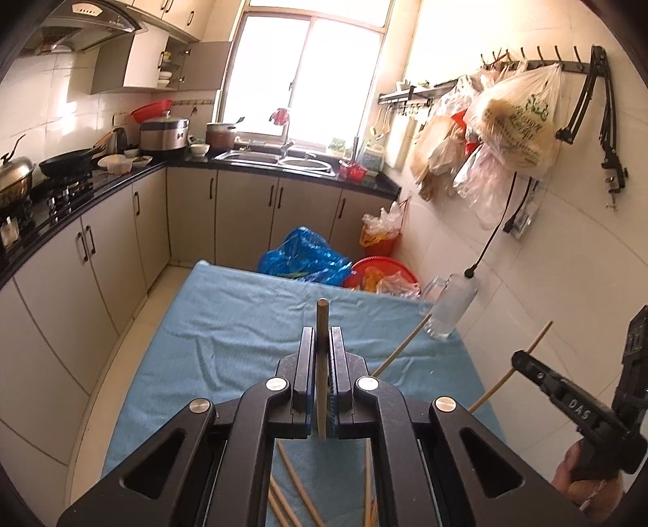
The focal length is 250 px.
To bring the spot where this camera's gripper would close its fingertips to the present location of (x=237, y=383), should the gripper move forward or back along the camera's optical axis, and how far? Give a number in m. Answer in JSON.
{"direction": "forward", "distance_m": 0.230}

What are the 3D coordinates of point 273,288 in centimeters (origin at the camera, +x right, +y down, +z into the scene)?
(-11.4, 4.3, 58.0)

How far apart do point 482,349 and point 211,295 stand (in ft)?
2.514

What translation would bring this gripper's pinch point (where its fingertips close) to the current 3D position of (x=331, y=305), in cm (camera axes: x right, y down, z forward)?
(2.2, 4.8, 44.8)

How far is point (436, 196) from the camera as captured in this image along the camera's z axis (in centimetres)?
99.3

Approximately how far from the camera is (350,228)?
4.990 feet

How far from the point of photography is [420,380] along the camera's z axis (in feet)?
1.460

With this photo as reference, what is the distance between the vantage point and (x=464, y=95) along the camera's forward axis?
557 mm

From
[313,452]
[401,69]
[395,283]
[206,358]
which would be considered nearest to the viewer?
[313,452]

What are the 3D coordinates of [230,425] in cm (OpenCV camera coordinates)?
(-2.8, 4.7, 6.2)

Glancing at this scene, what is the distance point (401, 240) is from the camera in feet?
4.291

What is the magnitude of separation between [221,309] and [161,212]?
1222 mm

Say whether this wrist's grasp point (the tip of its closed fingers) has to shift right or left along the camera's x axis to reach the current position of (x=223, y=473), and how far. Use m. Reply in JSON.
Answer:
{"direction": "left", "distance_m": 0.022}

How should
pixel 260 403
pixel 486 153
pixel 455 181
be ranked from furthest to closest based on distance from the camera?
pixel 455 181, pixel 486 153, pixel 260 403

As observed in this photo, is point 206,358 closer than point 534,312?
Yes

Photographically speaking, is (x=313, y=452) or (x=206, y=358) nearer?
(x=313, y=452)

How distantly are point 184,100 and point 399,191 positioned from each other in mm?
1731

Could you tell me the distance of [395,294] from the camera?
962 millimetres

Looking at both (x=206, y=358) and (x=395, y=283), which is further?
(x=395, y=283)

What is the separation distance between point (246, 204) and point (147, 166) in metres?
0.650

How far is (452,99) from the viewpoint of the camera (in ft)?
2.033

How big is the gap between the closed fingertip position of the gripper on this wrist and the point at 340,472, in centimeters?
29.4

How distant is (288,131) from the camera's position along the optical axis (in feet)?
5.496

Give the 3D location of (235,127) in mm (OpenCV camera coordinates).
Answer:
(-599, -991, 1451)

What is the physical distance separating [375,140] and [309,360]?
5.990 feet

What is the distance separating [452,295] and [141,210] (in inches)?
56.32

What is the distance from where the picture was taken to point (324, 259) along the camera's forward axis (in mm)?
902
